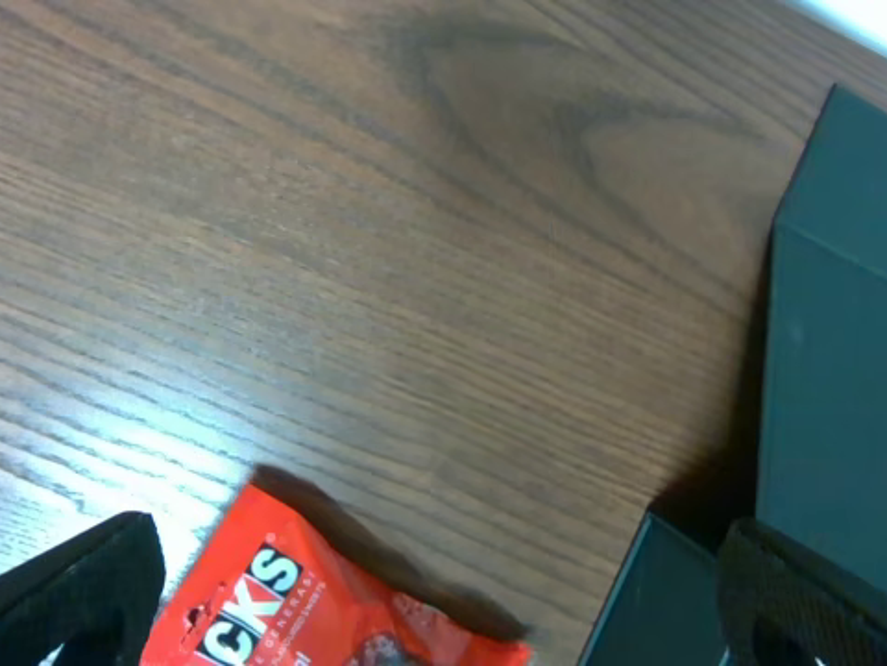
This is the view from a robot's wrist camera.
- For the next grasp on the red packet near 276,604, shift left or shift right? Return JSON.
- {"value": "left"}
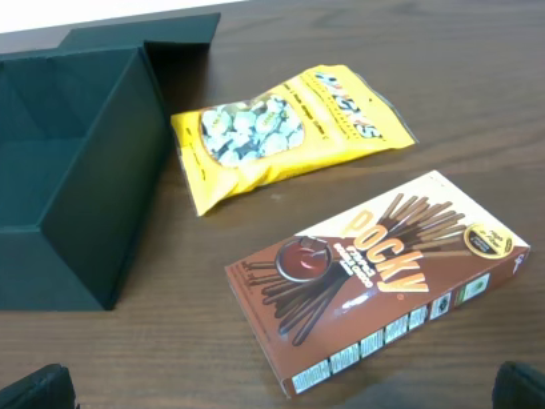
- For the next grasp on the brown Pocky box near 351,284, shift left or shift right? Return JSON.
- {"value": "right"}
